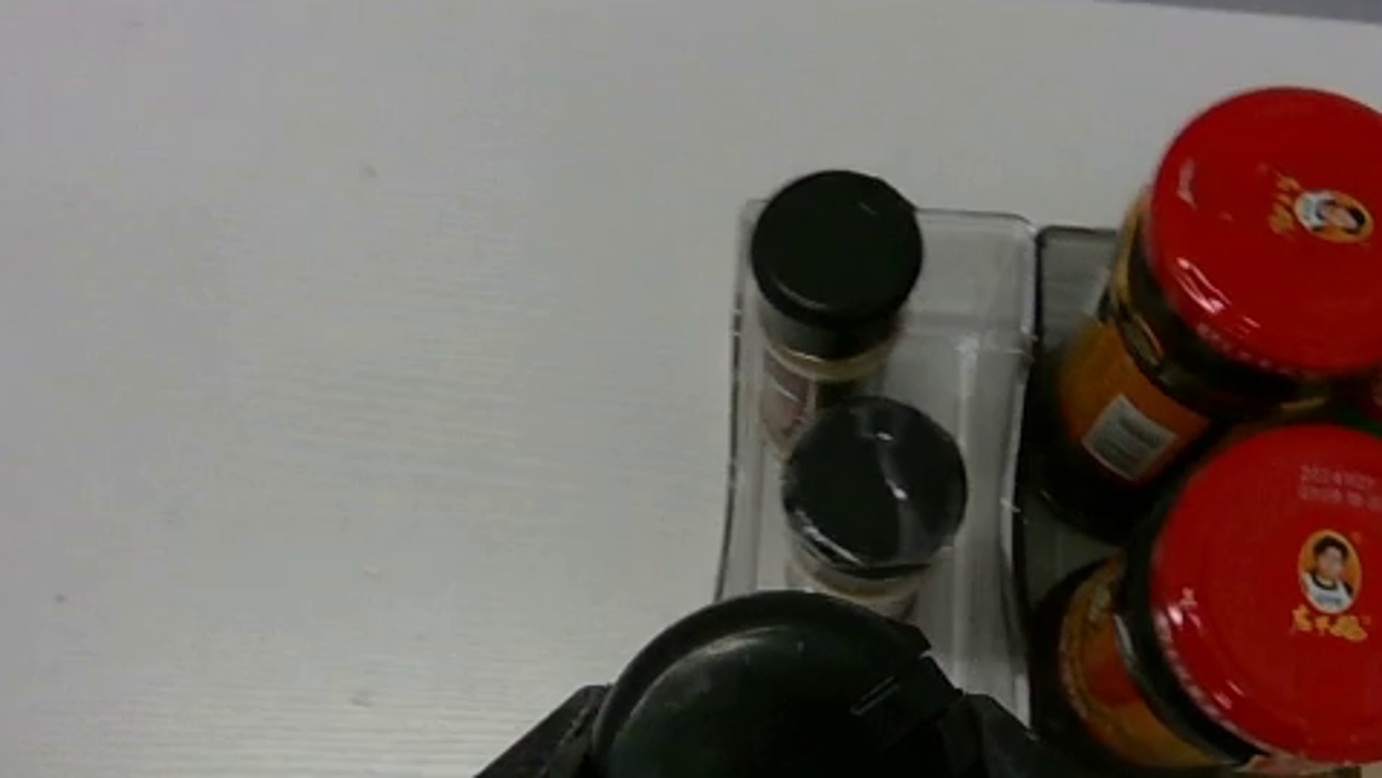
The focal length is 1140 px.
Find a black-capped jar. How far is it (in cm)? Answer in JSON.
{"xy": [834, 253], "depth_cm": 25.9}
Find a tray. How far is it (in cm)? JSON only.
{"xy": [955, 368], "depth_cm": 36.8}
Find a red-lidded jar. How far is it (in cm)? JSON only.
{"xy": [1296, 623], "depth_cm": 21.2}
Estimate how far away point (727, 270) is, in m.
0.375
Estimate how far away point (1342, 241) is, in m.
0.230
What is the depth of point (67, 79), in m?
0.383
